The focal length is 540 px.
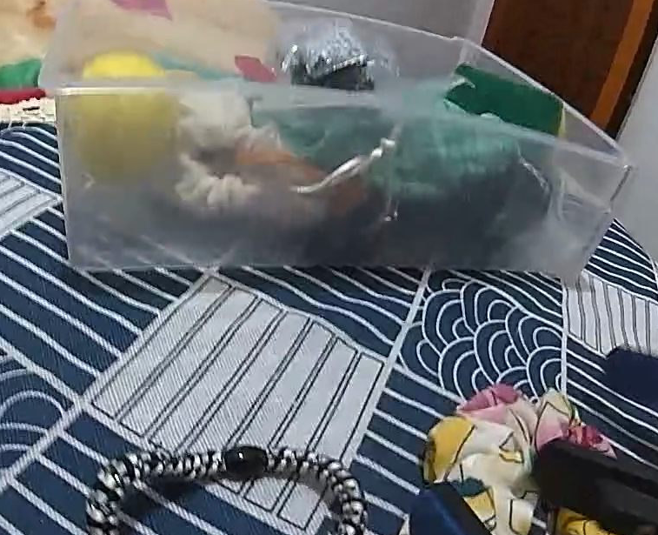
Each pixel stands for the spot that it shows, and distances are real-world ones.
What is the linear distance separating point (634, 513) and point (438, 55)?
11.57 inches

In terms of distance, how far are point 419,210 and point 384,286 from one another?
0.110 feet

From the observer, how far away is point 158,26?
0.267 m

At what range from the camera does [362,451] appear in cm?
15.1

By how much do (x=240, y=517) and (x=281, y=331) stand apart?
6.9cm

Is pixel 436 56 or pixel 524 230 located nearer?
pixel 524 230

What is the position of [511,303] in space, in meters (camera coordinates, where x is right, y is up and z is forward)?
(0.083, -0.014, 0.233)

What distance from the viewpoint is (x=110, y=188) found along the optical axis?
6.05 inches

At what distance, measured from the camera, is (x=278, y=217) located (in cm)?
18.5

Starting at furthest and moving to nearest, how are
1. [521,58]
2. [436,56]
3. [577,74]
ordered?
[521,58] > [577,74] > [436,56]

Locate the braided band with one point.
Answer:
[225, 533]

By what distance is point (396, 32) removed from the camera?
12.31 inches

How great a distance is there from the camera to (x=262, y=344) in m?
0.172

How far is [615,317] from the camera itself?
0.854 feet

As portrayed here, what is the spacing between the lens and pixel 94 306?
162 millimetres

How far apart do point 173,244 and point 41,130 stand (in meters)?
0.135

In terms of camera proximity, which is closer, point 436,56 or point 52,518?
point 52,518

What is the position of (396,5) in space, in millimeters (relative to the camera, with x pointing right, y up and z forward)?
(315, 1021, 1924)
